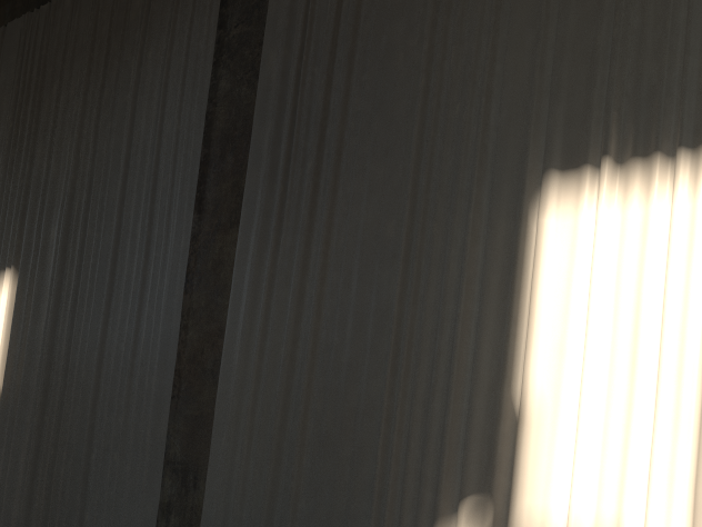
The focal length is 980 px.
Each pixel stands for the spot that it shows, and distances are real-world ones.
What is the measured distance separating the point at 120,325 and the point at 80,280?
1.42 metres

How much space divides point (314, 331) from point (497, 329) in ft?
7.50

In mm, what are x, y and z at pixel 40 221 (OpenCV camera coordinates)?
(-4608, -589, 14943)

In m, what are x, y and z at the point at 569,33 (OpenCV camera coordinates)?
(1.92, -1.98, 9.02)

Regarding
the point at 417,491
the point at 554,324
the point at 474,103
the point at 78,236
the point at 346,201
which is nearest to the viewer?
the point at 554,324

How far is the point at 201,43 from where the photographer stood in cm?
1308

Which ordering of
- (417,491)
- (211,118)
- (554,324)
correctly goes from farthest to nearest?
(211,118) → (417,491) → (554,324)

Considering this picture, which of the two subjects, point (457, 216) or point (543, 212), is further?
point (457, 216)

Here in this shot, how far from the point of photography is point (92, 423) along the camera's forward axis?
12.7 meters

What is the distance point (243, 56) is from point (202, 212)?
1969 millimetres

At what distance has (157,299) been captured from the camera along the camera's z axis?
12.4 metres

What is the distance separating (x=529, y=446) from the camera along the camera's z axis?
8103 mm

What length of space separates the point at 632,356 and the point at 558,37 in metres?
3.04

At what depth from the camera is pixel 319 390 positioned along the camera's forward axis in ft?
32.9

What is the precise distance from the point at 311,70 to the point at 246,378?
3489mm

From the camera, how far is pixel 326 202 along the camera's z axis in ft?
34.8

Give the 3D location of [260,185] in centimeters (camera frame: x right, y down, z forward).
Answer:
(-103, -87, 1154)

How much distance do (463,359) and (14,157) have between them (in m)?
9.87

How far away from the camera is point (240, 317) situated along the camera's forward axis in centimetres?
1120

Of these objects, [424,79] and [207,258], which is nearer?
[424,79]

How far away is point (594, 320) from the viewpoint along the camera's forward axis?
7976 millimetres

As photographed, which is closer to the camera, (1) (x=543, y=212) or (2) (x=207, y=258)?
(1) (x=543, y=212)

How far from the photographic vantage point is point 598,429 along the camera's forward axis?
778 cm
